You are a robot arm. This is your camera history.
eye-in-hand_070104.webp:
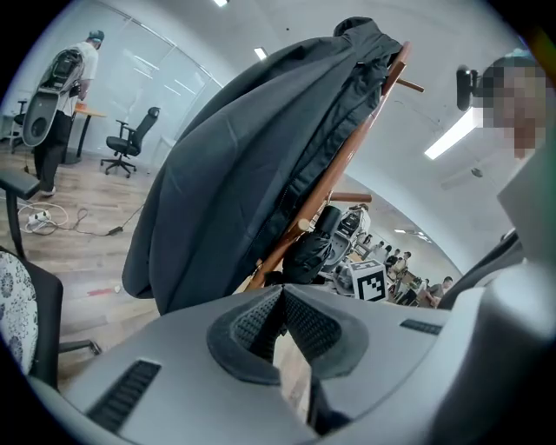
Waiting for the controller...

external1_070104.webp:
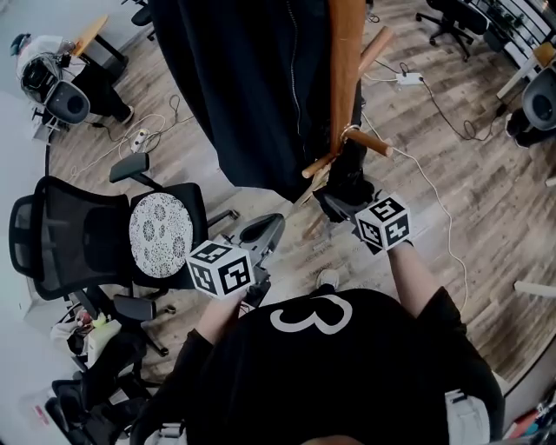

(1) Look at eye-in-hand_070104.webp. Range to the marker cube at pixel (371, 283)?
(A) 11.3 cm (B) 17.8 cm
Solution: (B)
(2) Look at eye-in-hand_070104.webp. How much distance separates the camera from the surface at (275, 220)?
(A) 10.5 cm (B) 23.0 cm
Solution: (B)
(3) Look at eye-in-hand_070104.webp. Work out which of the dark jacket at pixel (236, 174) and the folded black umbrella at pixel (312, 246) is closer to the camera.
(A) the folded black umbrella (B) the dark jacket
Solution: (B)
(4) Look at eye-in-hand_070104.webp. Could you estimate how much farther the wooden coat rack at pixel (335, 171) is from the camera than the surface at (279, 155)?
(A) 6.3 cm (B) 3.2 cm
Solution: (A)
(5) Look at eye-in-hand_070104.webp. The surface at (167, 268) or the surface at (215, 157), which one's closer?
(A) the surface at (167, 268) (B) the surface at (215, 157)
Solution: (B)
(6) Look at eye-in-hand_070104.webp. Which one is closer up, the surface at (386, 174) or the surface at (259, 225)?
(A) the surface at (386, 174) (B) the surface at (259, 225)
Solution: (B)
